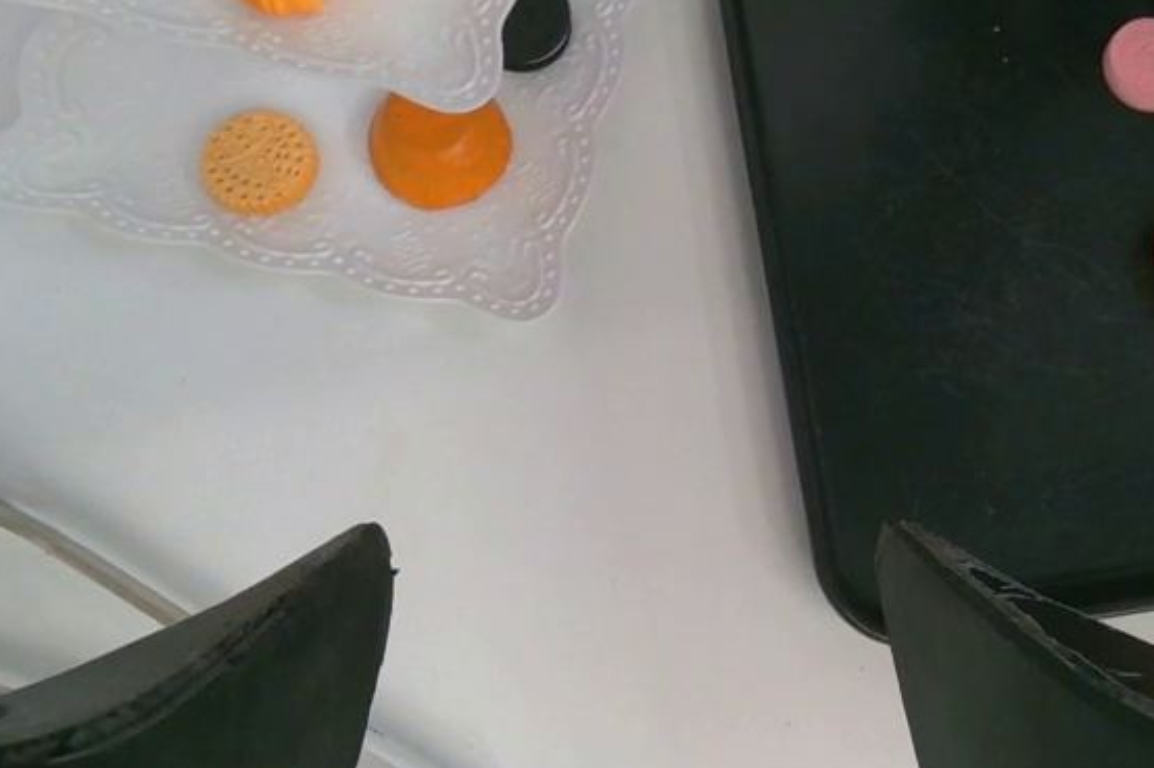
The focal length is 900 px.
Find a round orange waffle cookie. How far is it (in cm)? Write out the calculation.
Position in the image: (259, 161)
Opposite edges: (203, 162), (318, 162)
Size in the image = 318 - 203 = 115 px
True size ≈ 4.8 cm
Distance = focal length · true size / size in the image = 900 · 4.8 / 115 = 37.6 cm
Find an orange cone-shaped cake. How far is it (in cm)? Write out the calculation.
Position in the image: (441, 151)
Opposite edges: (371, 149), (510, 158)
Size in the image = √((510 - 371)² + (158 - 149)²) = 139 px
True size ≈ 5.9 cm
Distance = focal length · true size / size in the image = 900 · 5.9 / 139 = 38.2 cm
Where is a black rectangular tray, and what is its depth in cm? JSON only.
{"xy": [1008, 453], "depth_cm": 39.1}
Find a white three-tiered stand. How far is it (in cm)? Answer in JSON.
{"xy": [90, 182], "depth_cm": 38.3}
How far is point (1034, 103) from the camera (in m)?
0.421
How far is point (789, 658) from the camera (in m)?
0.371
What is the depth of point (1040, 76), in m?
0.423
